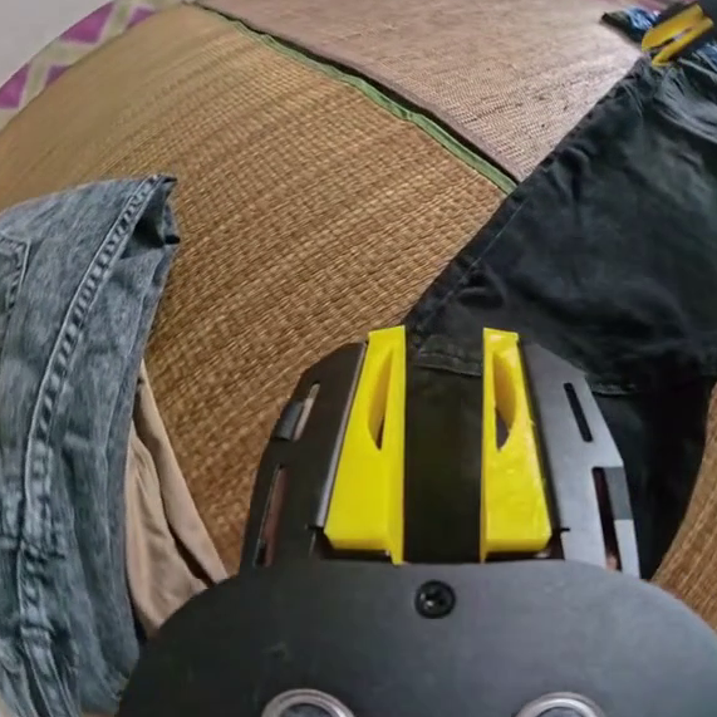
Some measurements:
Operator: At which pixel can you see a woven mat, and how far away, in cm? Not visible? Then just say "n/a".
Robot: column 317, row 156, 44.3 centimetres
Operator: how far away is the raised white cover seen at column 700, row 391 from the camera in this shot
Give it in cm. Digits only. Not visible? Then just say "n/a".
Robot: n/a
